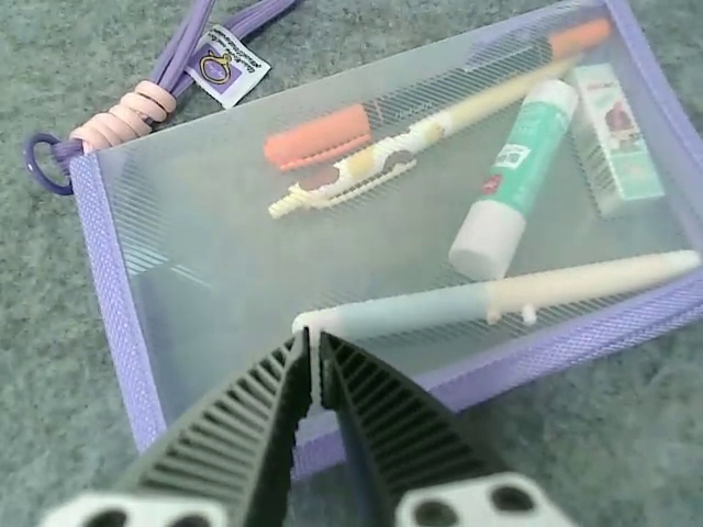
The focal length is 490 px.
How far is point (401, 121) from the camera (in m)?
0.199
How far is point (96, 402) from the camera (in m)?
0.160
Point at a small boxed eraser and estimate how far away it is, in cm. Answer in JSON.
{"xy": [615, 148], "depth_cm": 18.5}
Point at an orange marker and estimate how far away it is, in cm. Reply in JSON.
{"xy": [320, 134], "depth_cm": 19.3}
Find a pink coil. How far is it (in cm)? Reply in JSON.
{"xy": [122, 115], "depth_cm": 19.5}
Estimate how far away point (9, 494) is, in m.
0.149
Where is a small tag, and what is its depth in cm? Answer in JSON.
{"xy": [227, 75], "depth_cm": 21.3}
